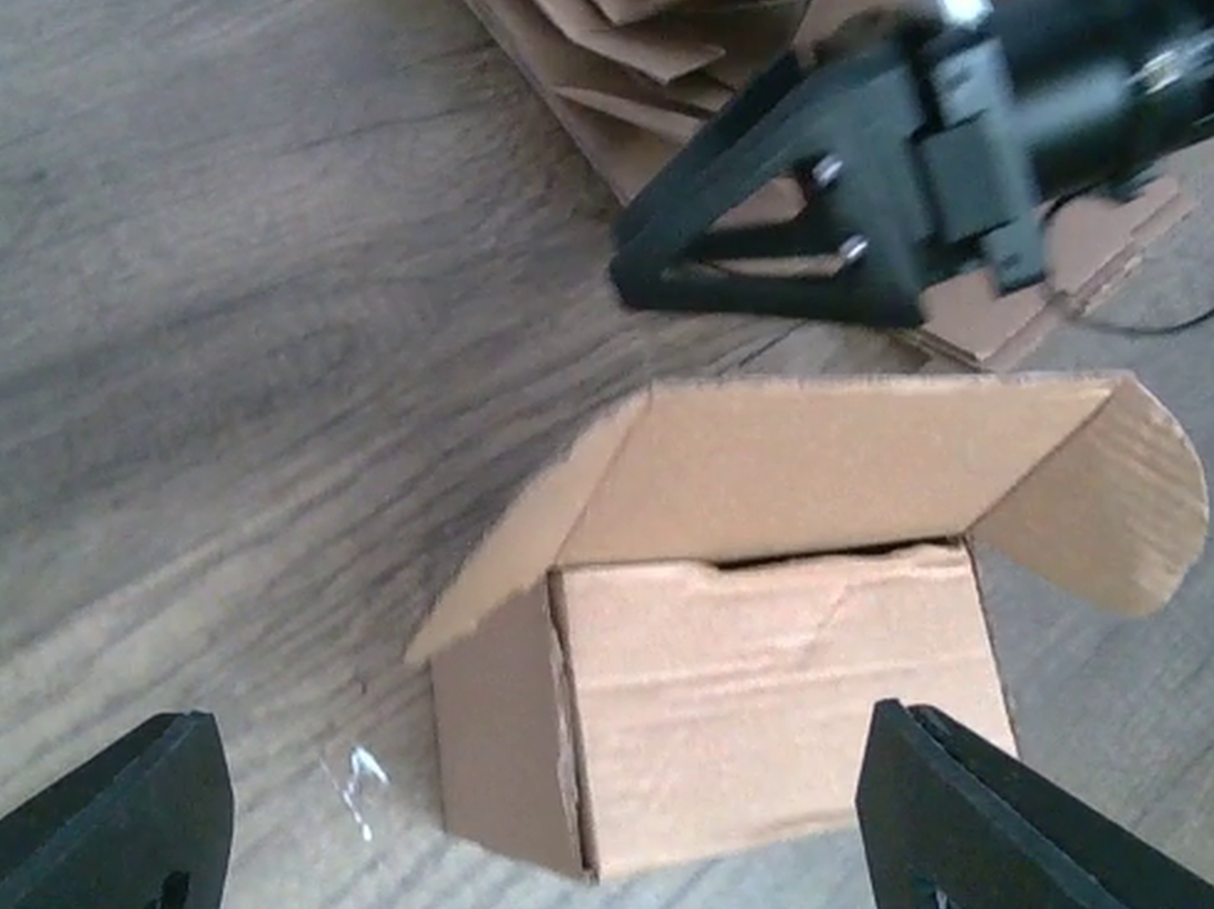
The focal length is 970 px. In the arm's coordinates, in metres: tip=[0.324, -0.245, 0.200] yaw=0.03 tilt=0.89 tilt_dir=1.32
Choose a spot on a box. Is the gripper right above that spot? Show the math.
Box: at (665, 647)
Spot straight below the gripper: (324, 810)
Gap right in the image ≈ 0.054 m
Gap up in the image ≈ 0.028 m
Image right, in the arm's axes = (cos(yaw), sin(yaw)) = (cos(0.03), sin(0.03)) = (1.000, 0.030)
Image up, in the arm's axes = (-sin(yaw), cos(yaw)) = (-0.030, 1.000)
Move = gap right * image right + gap up * image up = 0.054 * (1.000, 0.030) + 0.028 * (-0.030, 1.000) = (0.053, 0.030) m
New position = tip + move = (0.324, -0.245) + (0.053, 0.030) = (0.377, -0.215) m
Distance to move = sqrt(0.053^2 + 0.030^2) = 0.061 m
Lined up (within 0.02 m)? 0.061 >= 0.02, so no
